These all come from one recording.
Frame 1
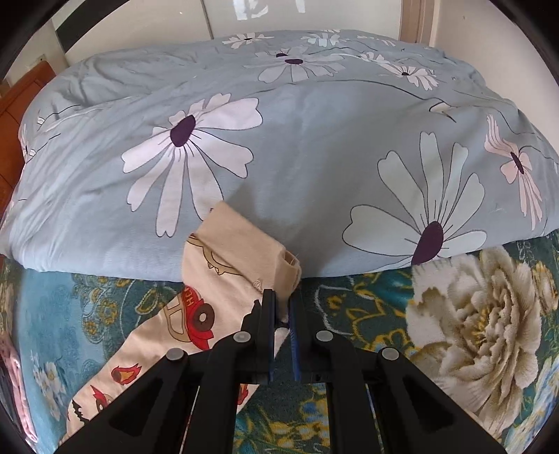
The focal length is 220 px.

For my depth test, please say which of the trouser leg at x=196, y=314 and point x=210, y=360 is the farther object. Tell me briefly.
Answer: The trouser leg at x=196, y=314 is farther.
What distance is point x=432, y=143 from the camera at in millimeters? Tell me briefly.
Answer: The depth is 157 mm.
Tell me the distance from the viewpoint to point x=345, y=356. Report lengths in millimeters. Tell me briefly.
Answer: Around 66 mm.
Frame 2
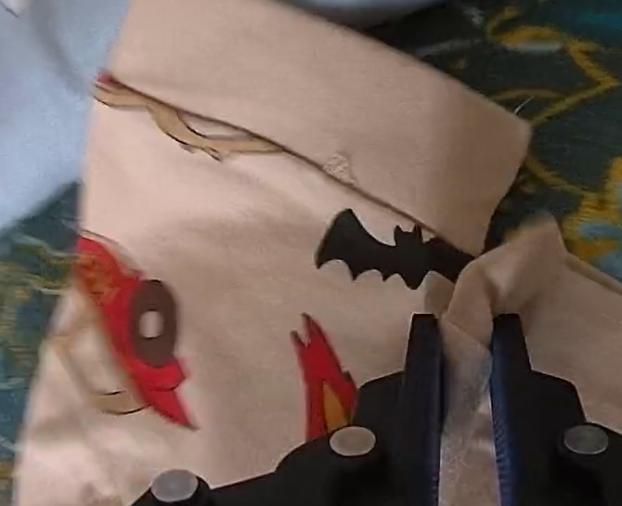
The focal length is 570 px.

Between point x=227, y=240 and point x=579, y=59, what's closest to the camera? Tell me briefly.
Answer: Should be point x=579, y=59.
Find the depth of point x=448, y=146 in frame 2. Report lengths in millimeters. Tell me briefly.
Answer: The depth is 118 mm.
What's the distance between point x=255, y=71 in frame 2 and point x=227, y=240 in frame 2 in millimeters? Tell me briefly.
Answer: I get 41 mm.
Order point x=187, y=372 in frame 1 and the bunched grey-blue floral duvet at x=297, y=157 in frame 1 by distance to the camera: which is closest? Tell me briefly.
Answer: Point x=187, y=372 in frame 1, it seems.
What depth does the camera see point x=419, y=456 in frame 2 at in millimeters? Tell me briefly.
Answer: Depth: 82 mm.
